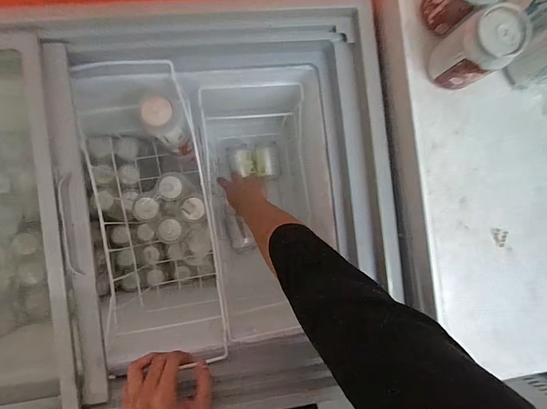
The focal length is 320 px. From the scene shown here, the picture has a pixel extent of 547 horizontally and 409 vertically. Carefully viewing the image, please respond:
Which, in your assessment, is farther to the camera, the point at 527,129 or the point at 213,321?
the point at 213,321

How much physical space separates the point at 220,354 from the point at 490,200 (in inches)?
17.23

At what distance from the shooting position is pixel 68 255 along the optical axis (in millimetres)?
418

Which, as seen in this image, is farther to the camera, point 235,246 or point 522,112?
point 235,246

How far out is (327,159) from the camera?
50.8cm

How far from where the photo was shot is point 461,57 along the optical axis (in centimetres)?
35.1

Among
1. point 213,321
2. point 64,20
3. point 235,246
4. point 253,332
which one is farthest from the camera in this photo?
point 235,246

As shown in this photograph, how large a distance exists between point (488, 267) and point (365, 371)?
0.27m

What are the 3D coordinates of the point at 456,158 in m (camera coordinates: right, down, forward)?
(0.239, -0.060, 0.416)

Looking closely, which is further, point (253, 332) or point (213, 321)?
point (213, 321)

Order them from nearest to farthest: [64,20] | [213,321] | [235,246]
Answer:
[64,20] < [213,321] < [235,246]

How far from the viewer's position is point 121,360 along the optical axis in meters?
0.52

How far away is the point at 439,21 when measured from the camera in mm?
391

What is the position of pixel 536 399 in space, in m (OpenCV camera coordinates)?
(0.954, 0.709, 1.171)

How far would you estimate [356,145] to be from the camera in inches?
18.20

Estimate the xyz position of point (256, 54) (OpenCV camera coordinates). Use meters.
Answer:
(-0.027, -0.240, 0.506)

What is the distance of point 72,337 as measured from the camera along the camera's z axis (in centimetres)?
41.9

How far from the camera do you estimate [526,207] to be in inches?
16.77

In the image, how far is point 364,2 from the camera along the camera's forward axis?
0.44 meters

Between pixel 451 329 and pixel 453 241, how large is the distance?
114 mm

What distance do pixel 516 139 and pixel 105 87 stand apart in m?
0.63

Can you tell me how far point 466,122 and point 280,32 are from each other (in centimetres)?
29.0

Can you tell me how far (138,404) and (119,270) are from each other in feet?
1.84
